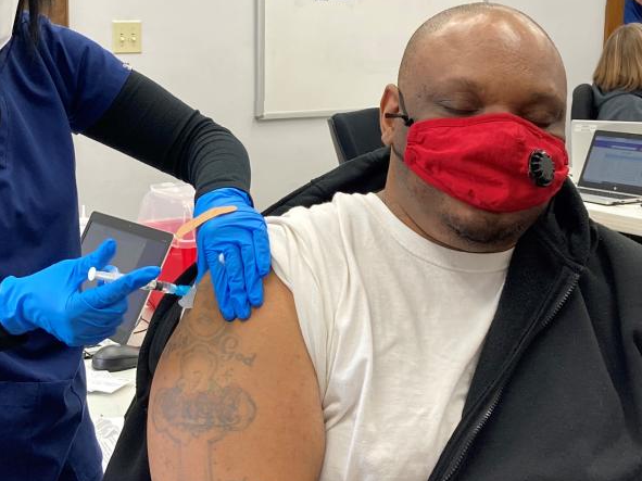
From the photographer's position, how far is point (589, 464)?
104 centimetres

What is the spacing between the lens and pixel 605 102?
4.10 metres

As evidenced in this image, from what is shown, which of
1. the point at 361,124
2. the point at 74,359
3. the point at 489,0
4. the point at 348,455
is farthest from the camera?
the point at 489,0

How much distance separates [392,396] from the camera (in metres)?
1.06

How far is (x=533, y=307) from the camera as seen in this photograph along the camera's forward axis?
3.64 ft

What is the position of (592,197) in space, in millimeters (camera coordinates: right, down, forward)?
(1015, -164, 3500)

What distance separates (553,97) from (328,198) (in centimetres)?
32

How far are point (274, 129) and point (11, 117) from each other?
2609mm

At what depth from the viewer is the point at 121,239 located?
145cm

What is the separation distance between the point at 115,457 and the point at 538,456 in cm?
48

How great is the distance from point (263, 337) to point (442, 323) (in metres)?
0.23

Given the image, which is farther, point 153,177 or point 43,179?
point 153,177

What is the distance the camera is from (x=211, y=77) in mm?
3569

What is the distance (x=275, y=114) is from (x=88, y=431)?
2.55 meters

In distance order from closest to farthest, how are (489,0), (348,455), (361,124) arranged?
(348,455) → (361,124) → (489,0)

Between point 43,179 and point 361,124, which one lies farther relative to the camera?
point 361,124

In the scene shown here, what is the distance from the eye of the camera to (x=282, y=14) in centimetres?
366

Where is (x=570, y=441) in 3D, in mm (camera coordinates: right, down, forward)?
(278, 223, 1051)

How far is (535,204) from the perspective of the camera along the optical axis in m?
1.07

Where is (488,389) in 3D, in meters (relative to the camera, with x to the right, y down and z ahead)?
(0.19, 0.17, 1.05)

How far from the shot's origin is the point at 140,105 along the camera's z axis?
1400 millimetres

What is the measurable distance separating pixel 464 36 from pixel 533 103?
0.12 meters

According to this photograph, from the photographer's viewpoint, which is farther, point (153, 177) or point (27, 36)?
point (153, 177)
